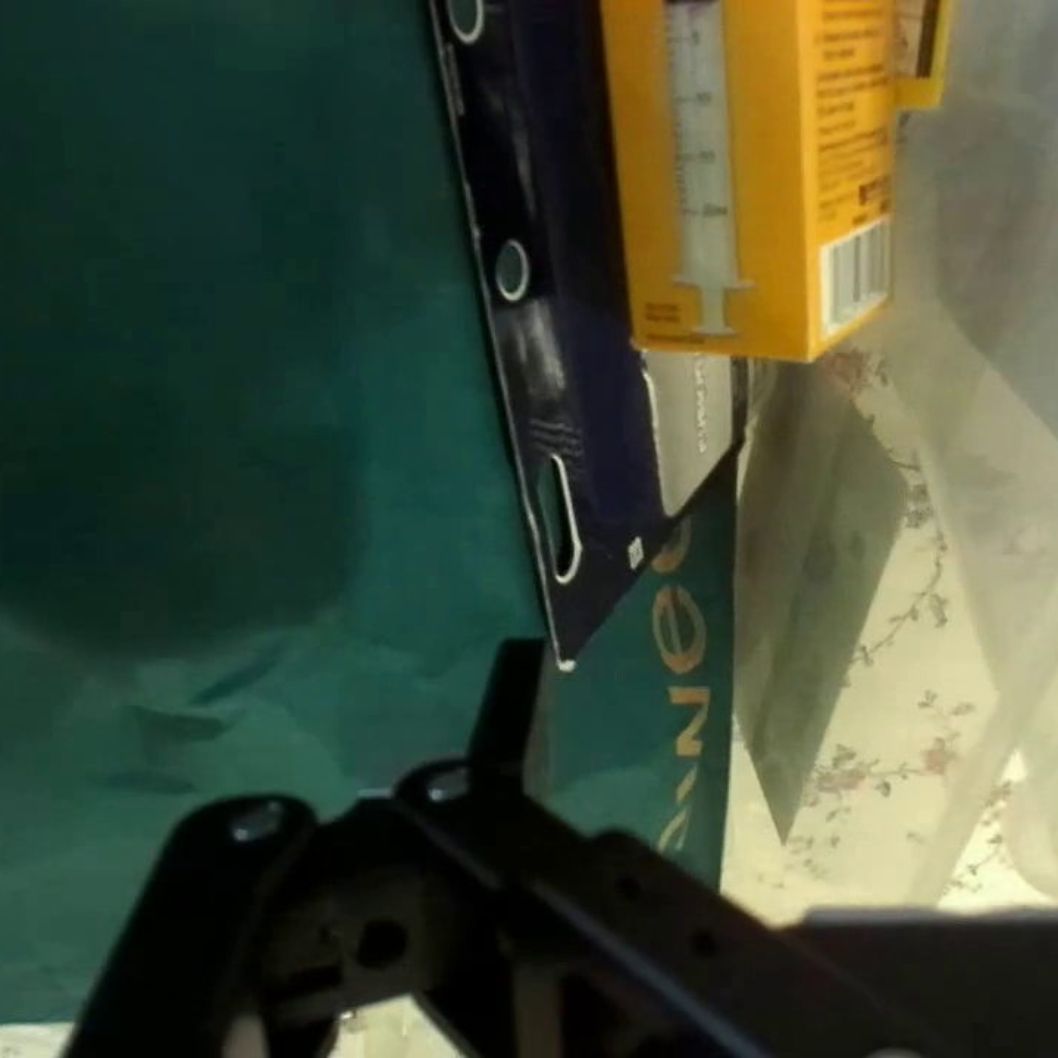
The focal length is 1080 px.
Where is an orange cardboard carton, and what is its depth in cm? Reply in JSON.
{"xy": [763, 178], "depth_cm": 20.2}
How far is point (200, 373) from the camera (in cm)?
16.0
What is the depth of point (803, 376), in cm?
33.7
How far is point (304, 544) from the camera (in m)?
0.183
